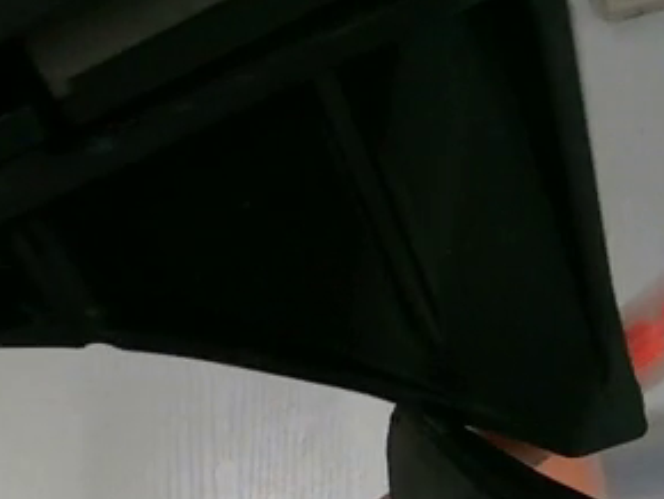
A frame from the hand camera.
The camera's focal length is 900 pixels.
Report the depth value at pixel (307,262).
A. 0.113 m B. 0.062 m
A
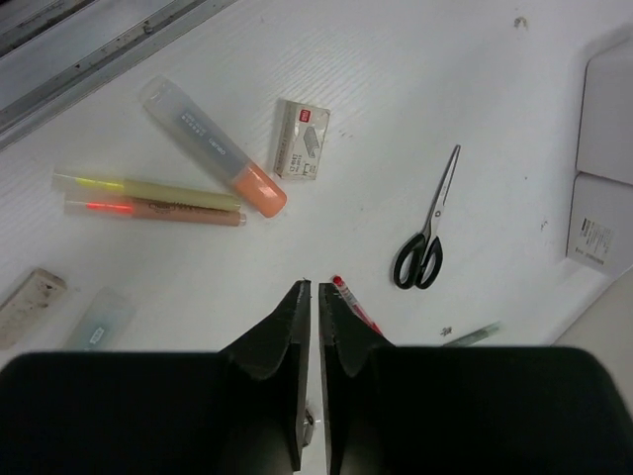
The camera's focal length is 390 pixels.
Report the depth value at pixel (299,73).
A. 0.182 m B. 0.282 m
B
